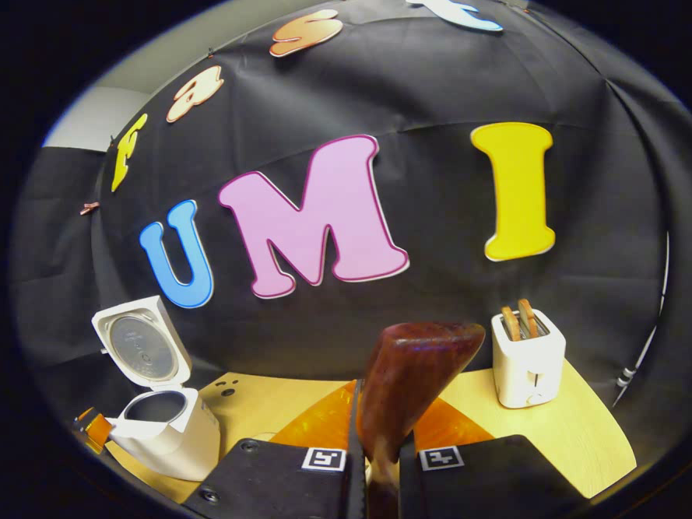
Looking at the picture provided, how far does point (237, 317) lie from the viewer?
60.9 cm

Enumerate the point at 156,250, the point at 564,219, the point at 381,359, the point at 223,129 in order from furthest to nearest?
1. the point at 156,250
2. the point at 223,129
3. the point at 564,219
4. the point at 381,359

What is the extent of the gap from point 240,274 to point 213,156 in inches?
12.68

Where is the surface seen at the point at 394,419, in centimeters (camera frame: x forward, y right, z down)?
(6.6, 1.4, 5.9)

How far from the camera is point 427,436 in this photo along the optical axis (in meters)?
0.072

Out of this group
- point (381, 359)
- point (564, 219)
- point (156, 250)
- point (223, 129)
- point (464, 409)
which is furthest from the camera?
point (156, 250)

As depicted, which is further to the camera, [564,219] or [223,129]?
[223,129]

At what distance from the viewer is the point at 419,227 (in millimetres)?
441

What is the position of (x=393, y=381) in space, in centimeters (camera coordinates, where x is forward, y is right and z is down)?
(6.3, 1.3, 3.9)

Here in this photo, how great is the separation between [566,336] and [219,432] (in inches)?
34.44

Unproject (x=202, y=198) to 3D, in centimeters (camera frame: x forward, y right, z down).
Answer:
(51.3, -34.0, -16.6)

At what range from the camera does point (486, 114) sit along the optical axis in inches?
13.52

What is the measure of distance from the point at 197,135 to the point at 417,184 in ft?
1.782

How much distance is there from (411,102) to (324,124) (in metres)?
0.170

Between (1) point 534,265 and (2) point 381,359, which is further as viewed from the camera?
(1) point 534,265

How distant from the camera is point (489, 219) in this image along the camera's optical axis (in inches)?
15.87

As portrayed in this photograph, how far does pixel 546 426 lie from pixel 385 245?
506mm

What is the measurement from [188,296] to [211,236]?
23.0cm

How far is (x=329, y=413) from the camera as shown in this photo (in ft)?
0.315

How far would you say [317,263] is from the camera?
1.658 feet

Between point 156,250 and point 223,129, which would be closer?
point 223,129

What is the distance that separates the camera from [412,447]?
66 millimetres

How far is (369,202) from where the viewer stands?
44.5 centimetres
